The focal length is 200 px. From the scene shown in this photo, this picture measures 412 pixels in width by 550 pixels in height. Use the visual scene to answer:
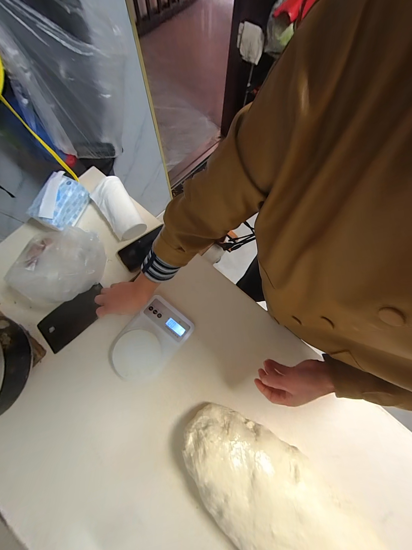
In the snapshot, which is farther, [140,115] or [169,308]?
[140,115]

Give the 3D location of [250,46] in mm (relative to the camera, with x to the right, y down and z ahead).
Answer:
(253, -1307, 1120)

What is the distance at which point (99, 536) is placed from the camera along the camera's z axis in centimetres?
42.3

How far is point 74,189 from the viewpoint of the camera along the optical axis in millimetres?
537

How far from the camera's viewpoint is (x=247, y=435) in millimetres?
416

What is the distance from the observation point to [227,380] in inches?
19.98

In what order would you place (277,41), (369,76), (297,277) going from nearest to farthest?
(369,76), (297,277), (277,41)

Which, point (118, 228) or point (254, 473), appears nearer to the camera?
point (254, 473)

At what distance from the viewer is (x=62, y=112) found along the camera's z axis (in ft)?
1.585

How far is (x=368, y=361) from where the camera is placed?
0.265 meters

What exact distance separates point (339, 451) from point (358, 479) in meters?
0.058

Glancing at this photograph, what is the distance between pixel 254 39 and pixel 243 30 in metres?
0.082

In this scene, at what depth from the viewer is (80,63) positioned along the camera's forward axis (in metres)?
0.417

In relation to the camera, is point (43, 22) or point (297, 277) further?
point (43, 22)

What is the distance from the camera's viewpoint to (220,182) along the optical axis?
0.782 feet

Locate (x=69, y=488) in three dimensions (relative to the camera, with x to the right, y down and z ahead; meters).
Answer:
(-0.309, 0.485, 0.444)

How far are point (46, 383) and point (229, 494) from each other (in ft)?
1.594

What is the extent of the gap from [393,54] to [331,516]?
26.14 inches

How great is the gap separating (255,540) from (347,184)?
0.597 m

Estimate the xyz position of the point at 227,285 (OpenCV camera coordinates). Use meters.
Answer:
(0.060, 0.029, 0.553)

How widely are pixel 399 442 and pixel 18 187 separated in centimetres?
132.8

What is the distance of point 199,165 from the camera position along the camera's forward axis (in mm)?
1690

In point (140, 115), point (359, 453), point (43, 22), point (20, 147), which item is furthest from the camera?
point (140, 115)
